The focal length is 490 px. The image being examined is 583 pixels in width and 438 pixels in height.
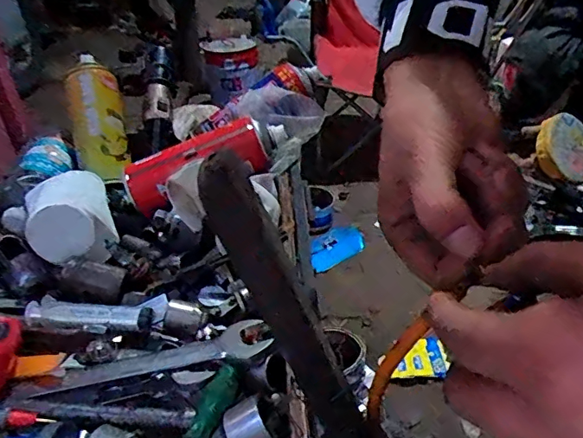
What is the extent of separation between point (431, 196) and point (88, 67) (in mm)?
536

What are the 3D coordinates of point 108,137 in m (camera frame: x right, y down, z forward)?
(-0.227, -0.102, 0.608)

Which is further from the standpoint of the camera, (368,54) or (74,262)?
(368,54)

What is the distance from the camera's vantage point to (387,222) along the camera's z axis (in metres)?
0.257

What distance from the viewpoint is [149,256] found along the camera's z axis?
0.512 meters

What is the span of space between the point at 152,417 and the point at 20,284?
8.09 inches

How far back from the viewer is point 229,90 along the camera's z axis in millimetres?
2359

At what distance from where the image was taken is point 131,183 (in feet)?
1.774

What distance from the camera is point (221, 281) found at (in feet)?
1.575

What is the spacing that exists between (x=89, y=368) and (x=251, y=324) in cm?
13.5

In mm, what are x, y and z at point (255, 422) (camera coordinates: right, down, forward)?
(-25, 143, 344)

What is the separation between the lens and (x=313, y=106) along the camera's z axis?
0.599m

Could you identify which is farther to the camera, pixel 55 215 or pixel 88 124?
pixel 88 124

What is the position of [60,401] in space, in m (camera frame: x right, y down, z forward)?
(-0.179, 0.141, 0.378)

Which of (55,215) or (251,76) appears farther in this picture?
(251,76)

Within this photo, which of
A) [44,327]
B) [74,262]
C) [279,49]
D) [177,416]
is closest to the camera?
[177,416]

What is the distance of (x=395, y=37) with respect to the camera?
0.948 ft

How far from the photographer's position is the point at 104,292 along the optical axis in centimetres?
46.5

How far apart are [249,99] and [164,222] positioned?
0.614ft

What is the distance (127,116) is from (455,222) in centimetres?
51.8

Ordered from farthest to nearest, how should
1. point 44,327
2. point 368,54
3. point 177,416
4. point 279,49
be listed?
point 279,49, point 368,54, point 44,327, point 177,416

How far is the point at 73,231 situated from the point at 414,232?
345 mm

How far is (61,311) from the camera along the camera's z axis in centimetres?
42.5
